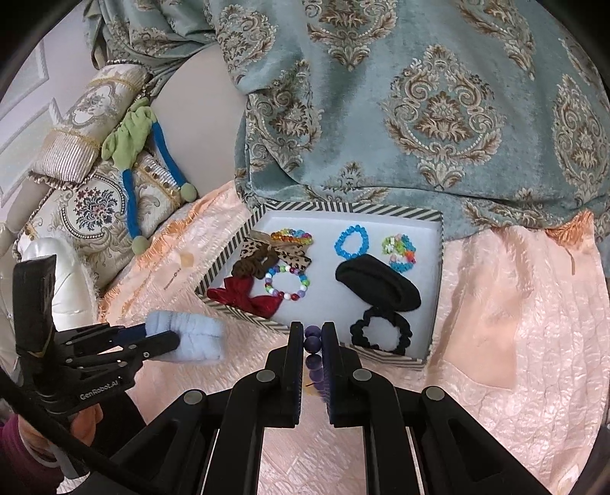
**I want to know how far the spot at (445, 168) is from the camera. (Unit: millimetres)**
318 mm

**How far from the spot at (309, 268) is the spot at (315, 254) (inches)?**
1.1 in

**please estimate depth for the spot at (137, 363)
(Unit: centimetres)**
13.6 cm

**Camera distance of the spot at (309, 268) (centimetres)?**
34.8 cm

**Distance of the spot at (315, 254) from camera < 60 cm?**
yes

